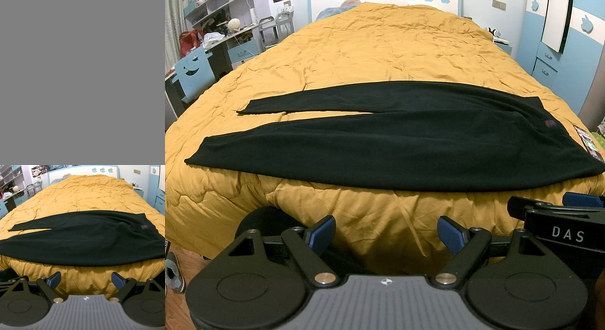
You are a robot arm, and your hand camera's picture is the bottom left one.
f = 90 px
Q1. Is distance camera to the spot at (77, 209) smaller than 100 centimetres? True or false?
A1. true

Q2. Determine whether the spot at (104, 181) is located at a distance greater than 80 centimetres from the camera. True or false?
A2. true

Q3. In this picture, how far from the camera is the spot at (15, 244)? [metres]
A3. around 0.346 metres

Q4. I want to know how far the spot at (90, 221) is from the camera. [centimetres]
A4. around 44.7 centimetres

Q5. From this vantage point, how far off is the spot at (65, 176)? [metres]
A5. around 1.558 metres

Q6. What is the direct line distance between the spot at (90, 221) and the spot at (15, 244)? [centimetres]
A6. around 36.9 centimetres

